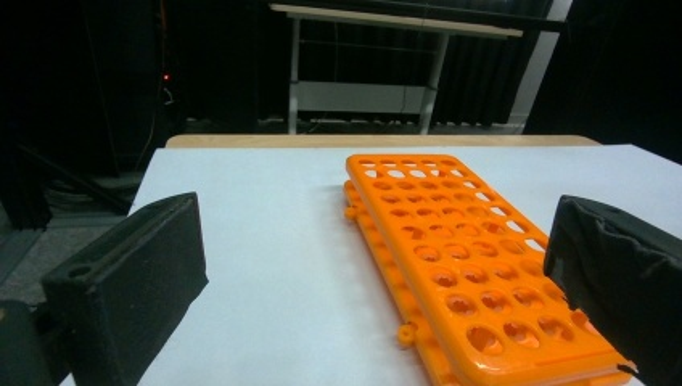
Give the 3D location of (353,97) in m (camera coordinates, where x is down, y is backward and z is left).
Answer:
(-0.499, -1.818, -0.069)

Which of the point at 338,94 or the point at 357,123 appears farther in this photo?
the point at 357,123

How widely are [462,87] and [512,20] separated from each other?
1.126 meters

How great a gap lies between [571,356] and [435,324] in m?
0.067

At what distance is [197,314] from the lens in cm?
22.4

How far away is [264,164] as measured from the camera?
41.6 centimetres

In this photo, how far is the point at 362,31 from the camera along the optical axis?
1884mm

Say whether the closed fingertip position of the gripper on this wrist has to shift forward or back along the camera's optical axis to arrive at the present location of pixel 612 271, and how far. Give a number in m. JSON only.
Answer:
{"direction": "back", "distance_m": 0.043}

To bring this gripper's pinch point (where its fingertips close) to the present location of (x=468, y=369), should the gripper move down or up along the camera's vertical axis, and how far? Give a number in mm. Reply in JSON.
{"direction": "down", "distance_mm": 75}

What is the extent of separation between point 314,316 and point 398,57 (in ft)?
6.690

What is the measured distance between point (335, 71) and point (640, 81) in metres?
1.362

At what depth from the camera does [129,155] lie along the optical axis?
4.363ft

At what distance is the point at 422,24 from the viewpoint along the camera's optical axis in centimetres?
123.7

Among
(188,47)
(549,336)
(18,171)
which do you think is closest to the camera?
(549,336)

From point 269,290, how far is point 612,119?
4.629ft

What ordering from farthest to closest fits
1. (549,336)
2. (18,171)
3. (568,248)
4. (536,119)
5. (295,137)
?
(536,119) → (18,171) → (295,137) → (549,336) → (568,248)

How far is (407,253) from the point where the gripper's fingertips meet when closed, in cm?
12.3

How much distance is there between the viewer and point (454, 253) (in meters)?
0.245

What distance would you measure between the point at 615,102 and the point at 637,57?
14.6 cm

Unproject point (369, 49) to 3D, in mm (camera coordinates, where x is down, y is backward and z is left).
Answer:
(-813, -1964, -165)

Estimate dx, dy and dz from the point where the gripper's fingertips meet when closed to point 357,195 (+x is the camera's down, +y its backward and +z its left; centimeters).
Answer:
(-0.4, -21.8, -0.6)

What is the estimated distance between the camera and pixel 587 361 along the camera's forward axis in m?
0.171

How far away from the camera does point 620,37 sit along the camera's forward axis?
116.8cm

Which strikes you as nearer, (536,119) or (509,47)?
(536,119)

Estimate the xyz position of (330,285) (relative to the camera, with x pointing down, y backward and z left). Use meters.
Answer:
(0.069, -0.262, 0.007)

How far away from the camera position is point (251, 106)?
167.3 cm

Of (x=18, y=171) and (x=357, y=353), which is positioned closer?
(x=357, y=353)
